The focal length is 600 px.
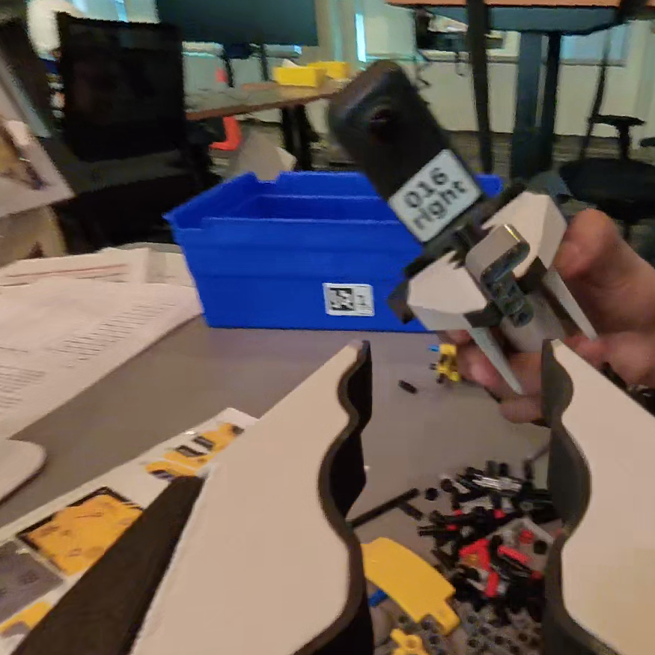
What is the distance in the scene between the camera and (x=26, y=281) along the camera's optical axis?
748mm

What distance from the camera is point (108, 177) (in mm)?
2209

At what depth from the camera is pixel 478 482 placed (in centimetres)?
33.4

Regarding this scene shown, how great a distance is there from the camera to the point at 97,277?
2.432 feet

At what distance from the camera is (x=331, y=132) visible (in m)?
0.303

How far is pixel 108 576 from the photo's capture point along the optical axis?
0.081 m

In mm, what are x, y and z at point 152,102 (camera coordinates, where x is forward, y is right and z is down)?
(2208, -500, -682)

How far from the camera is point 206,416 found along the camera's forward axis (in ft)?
1.466

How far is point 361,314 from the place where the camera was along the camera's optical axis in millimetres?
552

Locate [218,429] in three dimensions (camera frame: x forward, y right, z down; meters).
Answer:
(0.429, -0.066, 0.073)

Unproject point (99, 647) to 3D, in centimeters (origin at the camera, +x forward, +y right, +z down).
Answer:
(7.1, -2.4, 3.7)

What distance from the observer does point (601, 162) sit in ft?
7.923
